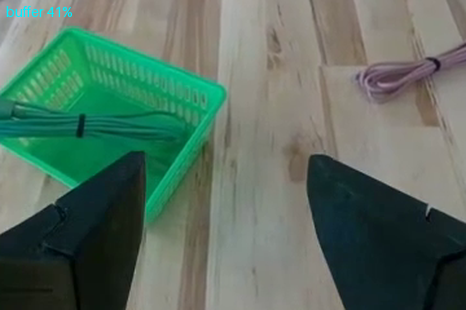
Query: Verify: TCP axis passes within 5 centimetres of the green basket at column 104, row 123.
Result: no
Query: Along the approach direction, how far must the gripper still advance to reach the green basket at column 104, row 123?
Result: 18.8 centimetres
